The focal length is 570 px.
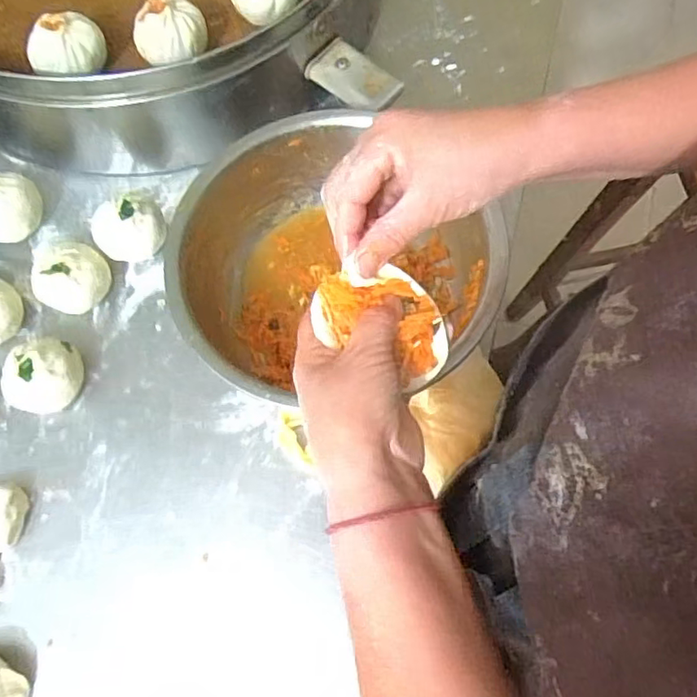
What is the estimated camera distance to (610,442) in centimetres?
20.0

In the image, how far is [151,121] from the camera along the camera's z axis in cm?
48.7

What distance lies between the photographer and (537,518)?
216 mm

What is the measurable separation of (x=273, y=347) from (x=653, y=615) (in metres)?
0.358

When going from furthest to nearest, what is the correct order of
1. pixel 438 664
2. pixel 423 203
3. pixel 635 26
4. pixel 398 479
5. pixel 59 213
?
pixel 635 26 > pixel 59 213 > pixel 423 203 > pixel 398 479 > pixel 438 664

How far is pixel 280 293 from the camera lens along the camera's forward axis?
49.8 cm

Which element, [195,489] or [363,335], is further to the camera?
[195,489]

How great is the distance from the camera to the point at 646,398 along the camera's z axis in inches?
7.63

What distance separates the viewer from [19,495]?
45.0 cm

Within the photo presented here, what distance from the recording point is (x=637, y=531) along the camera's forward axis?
0.175 m

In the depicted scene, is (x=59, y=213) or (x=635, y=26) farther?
(x=635, y=26)

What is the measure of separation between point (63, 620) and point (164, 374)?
202 millimetres

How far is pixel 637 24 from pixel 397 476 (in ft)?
5.787

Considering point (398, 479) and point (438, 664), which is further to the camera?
point (398, 479)

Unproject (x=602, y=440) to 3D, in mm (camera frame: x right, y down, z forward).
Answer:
(90, 33, 203)

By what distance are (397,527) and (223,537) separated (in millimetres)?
240

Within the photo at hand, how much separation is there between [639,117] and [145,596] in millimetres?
461

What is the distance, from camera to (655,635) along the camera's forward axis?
0.502 feet

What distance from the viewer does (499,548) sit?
11.50 inches

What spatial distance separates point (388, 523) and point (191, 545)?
0.832 ft

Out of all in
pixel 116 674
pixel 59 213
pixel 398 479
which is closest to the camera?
pixel 398 479

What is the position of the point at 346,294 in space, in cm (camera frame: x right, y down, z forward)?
(-0.1, -3.1, 33.1)

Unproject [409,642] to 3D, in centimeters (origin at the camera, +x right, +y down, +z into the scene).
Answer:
(2.6, 12.5, 24.4)
